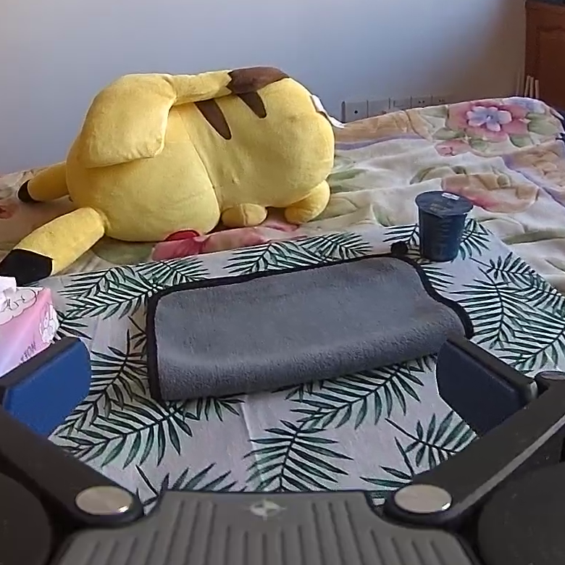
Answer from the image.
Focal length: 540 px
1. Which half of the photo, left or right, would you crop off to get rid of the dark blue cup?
Right
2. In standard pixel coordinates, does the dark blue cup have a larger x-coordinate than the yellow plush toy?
Yes
